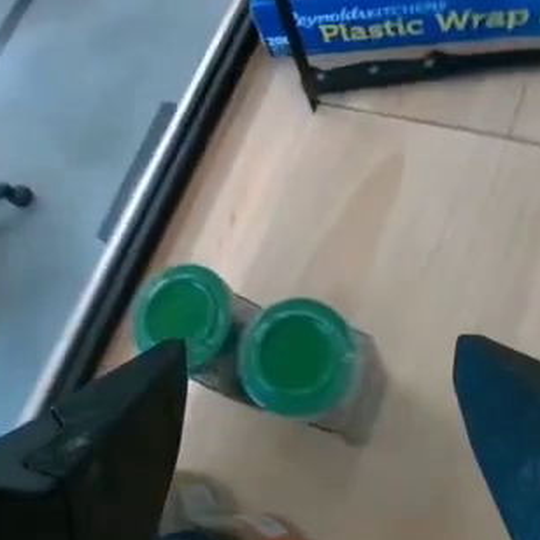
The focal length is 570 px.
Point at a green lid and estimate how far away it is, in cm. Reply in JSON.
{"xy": [298, 348], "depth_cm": 20.9}
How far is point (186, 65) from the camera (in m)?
1.58
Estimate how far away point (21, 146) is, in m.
1.65
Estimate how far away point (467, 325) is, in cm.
29.8
